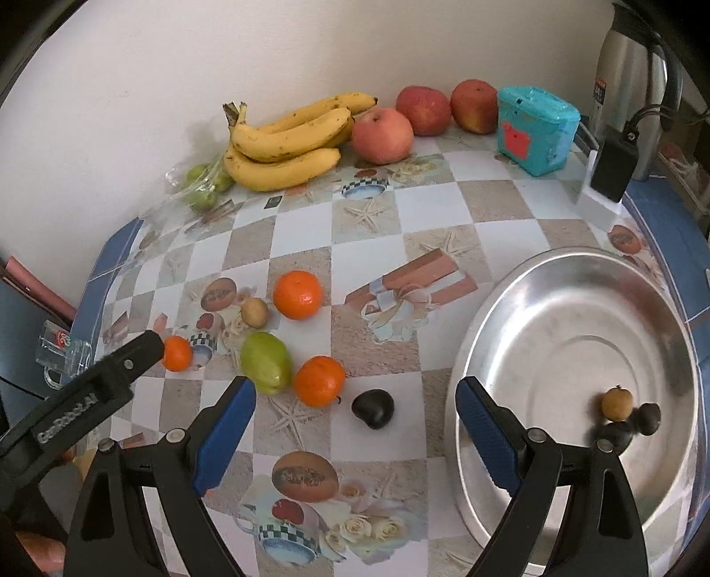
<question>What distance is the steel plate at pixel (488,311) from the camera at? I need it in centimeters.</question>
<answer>15.5 centimeters</answer>
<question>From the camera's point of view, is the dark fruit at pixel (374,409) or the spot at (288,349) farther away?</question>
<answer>the spot at (288,349)</answer>
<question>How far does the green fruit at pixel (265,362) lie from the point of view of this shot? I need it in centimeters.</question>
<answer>18.0 centimeters</answer>
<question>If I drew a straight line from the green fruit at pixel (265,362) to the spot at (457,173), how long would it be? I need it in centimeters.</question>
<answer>26.2 centimeters</answer>
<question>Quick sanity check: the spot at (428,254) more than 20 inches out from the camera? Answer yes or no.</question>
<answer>no</answer>
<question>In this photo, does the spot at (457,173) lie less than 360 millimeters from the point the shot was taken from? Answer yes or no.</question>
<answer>yes</answer>
